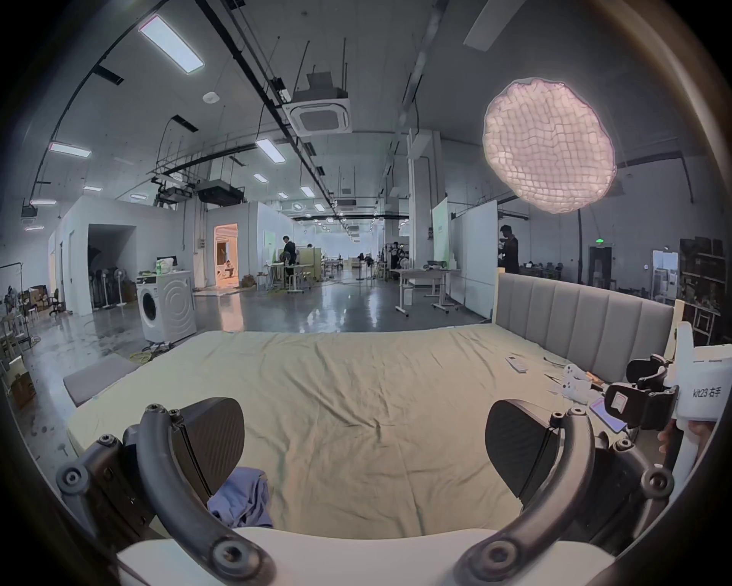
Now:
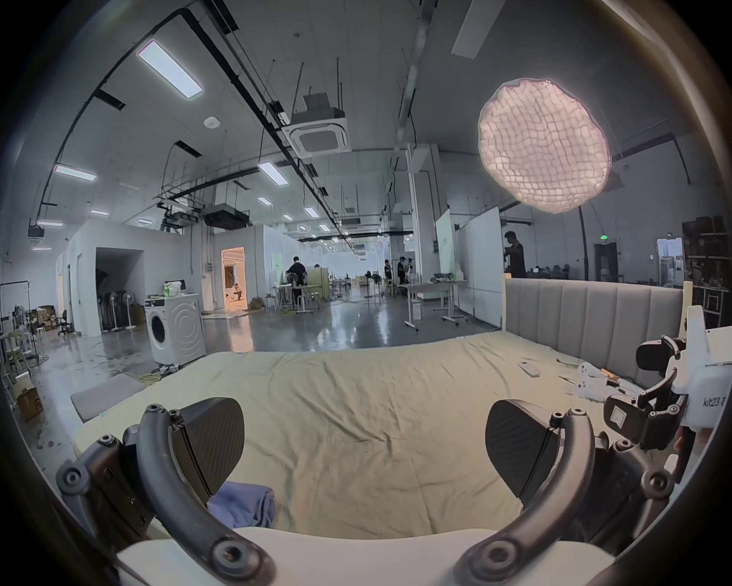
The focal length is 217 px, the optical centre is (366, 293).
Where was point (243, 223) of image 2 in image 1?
[238, 200]
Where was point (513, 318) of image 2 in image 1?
[503, 312]
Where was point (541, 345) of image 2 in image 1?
[529, 342]
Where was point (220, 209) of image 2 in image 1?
[215, 185]
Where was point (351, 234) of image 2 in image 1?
[346, 215]
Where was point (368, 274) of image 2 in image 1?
[361, 256]
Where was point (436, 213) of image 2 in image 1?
[433, 200]
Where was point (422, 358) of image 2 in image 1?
[412, 345]
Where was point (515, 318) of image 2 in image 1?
[505, 313]
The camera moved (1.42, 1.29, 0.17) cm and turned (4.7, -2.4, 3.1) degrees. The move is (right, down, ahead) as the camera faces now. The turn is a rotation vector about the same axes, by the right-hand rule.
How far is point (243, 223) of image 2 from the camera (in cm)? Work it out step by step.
Match in image 1: (238, 200)
Lens distortion: too large to triangulate
Depth by eye ≈ 675.4 cm
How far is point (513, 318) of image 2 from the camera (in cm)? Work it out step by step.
Match in image 1: (503, 312)
Lens distortion: too large to triangulate
Depth by eye ≈ 116.5 cm
